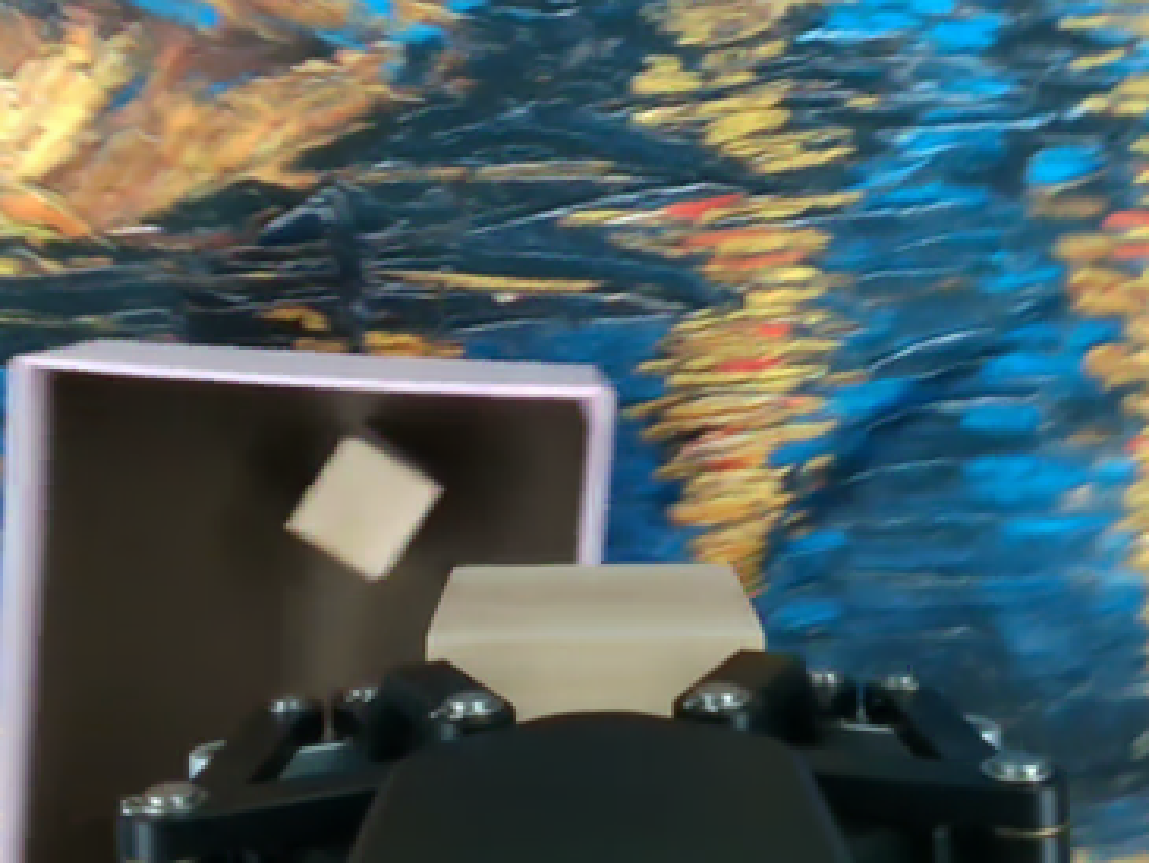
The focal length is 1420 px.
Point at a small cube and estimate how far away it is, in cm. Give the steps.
Location: (357, 518)
Endpoints: (332, 556), (398, 457)
Size in the image = sqrt((398 - 332)^2 + (556 - 457)^2) = 119 px
Real size ≈ 3.3 cm
Distance = focal length * real size / size in the image = 1420 * 3.3 / 119 = 39.4 cm
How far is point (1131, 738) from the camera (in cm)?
44.8
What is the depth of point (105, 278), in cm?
41.9
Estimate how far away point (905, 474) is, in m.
0.439
